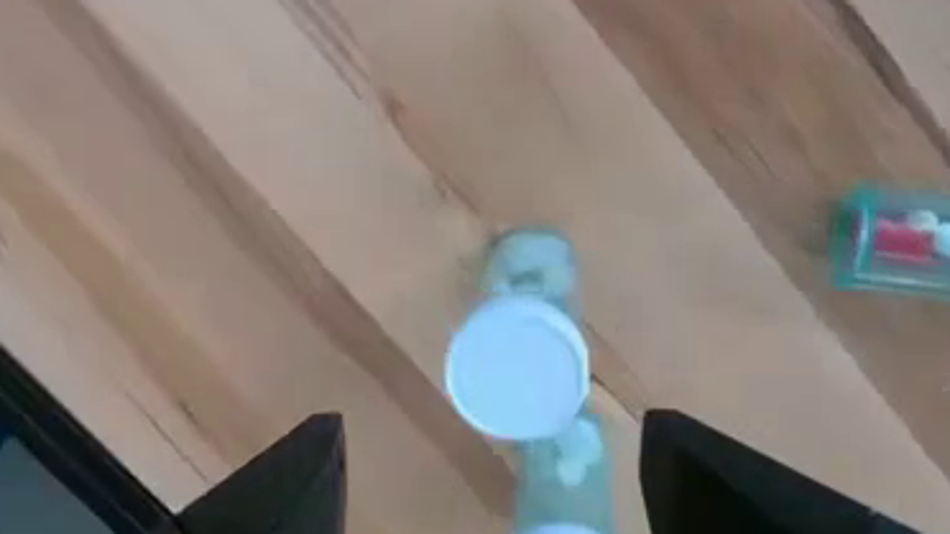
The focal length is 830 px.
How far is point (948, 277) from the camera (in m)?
0.184
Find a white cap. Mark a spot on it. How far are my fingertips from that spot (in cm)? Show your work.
Where the fingertips would meet: pixel (507, 442), depth: about 10.9 cm
White cap: pixel (517, 356), depth: about 14.8 cm
Ahead = object depth - fingertip depth = 14.8 - 10.9 = 3.9 cm
Right of the fingertips: about 0.6 cm
Down from the fingertips: about -0.9 cm
Distance = sqrt(ahead^2 + right^2 + down^2) = sqrt(3.9^2 + 0.6^2 + (-0.9)^2) = 4.0 cm
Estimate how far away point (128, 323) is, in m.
0.231
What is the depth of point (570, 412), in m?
0.149
